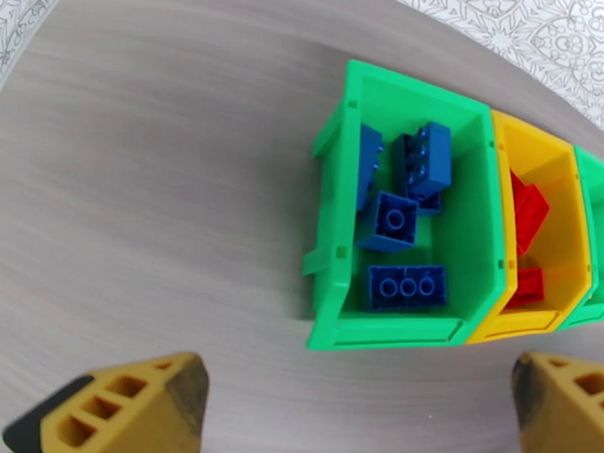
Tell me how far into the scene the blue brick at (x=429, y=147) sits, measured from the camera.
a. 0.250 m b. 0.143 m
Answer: a
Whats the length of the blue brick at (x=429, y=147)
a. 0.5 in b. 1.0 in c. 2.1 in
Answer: c
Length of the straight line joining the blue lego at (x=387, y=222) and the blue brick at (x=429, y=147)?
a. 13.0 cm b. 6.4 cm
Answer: b
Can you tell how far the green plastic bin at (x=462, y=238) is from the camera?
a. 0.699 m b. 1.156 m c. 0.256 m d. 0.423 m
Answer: c
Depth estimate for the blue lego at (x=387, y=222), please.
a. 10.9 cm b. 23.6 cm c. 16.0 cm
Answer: b
